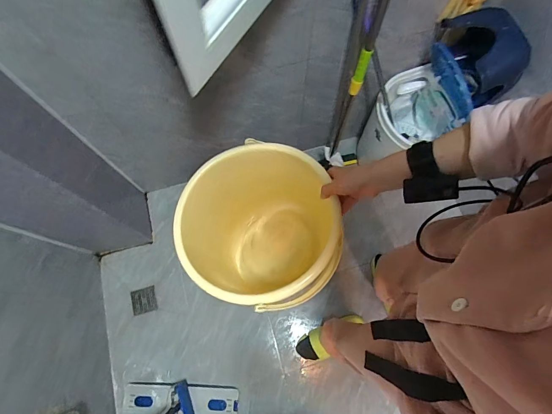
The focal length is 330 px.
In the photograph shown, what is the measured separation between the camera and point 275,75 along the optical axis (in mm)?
1016

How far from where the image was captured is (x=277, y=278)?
2.922ft

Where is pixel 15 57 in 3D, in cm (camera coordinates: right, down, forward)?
(-54.3, -31.1, 68.6)

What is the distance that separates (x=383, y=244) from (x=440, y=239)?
3.464 feet

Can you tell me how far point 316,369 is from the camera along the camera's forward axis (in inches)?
49.71

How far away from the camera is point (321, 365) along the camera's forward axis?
1263 millimetres

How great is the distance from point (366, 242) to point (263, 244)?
2.629 feet

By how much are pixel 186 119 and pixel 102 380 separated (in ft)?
3.22

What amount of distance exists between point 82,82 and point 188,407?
1.11 metres

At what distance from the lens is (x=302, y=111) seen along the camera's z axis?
1259 millimetres

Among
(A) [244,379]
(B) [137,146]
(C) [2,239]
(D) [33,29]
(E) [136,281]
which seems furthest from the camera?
(E) [136,281]

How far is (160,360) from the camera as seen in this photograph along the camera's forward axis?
51.35 inches

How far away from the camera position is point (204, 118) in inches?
44.95

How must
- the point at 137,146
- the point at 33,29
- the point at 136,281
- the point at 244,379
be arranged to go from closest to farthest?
1. the point at 33,29
2. the point at 137,146
3. the point at 244,379
4. the point at 136,281

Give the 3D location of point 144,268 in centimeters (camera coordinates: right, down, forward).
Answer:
(-56.9, 26.9, 142.8)

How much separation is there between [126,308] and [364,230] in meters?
1.08

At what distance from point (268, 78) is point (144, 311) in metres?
1.03

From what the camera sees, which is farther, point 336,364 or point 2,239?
point 336,364

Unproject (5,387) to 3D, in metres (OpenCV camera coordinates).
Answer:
(-0.699, 0.466, 0.851)

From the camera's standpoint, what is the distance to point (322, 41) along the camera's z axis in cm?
95.7

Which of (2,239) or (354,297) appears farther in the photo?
(354,297)

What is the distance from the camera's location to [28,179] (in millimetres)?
746

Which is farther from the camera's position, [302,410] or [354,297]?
[354,297]
